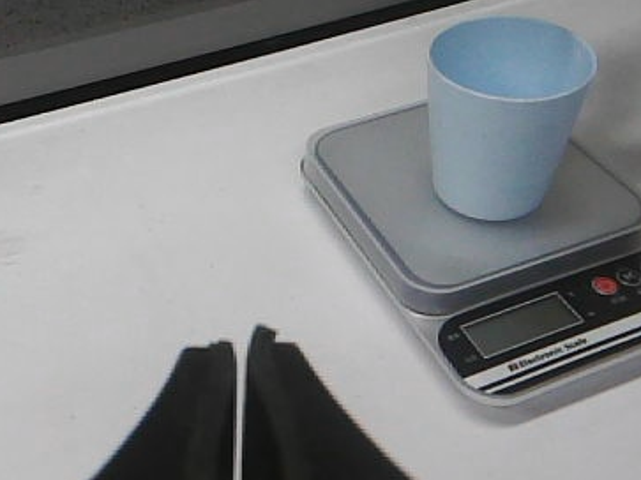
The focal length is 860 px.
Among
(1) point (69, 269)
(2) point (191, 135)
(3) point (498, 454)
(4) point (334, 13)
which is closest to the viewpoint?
(3) point (498, 454)

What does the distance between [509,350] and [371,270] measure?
8.2cm

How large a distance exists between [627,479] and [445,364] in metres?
0.09

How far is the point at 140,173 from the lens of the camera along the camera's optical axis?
546 millimetres

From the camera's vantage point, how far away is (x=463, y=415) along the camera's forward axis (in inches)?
16.28

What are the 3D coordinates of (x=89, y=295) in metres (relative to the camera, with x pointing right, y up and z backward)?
(-0.127, -0.031, -0.467)

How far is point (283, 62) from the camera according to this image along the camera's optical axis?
64.4 cm

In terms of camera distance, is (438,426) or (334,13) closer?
(438,426)

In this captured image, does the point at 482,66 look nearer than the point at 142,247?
Yes

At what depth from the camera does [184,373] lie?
0.361ft

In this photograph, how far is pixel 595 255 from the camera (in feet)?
1.49

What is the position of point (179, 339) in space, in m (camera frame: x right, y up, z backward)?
(-0.073, -0.052, -0.445)

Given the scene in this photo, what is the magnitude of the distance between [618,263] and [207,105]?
29.2cm

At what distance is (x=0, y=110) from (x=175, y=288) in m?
0.22

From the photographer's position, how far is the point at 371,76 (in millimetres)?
629

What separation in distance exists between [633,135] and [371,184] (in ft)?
0.63

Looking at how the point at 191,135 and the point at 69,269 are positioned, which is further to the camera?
the point at 191,135

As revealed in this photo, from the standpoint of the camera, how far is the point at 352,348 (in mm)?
442

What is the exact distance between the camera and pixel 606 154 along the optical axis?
1.823 feet

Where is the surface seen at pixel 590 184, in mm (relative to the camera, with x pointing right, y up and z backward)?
(143, 30, -479)

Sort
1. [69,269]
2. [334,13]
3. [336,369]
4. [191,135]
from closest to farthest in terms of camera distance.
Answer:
1. [336,369]
2. [69,269]
3. [191,135]
4. [334,13]

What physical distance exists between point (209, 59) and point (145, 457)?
585mm

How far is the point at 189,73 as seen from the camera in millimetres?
645
